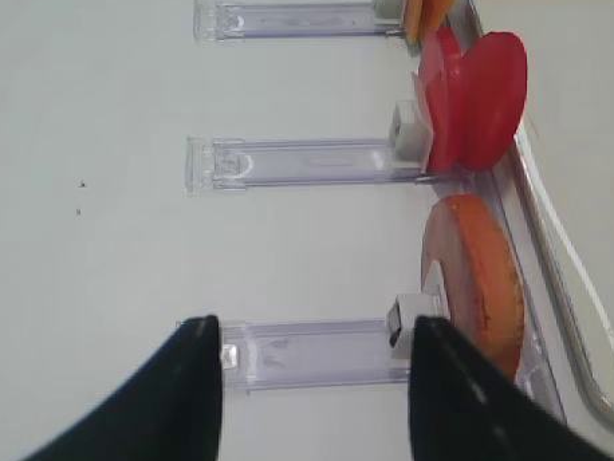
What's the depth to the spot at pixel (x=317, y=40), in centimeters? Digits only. 47.1
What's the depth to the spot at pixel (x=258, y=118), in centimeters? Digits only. 42.7
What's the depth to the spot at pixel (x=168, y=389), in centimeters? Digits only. 9.1
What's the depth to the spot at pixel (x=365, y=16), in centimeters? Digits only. 48.4
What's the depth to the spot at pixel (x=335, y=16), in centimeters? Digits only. 48.4
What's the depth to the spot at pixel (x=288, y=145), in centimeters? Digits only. 41.5
